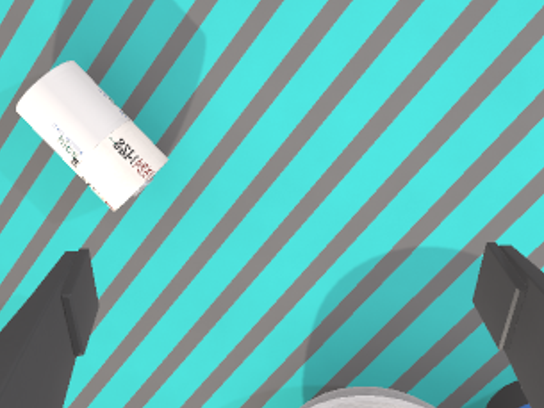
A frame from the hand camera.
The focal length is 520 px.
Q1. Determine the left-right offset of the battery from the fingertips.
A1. Something like 0.071 m to the left.

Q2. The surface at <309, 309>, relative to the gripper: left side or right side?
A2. The surface at <309, 309>? right.

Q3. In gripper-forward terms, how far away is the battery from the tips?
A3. Close to 0.101 m.

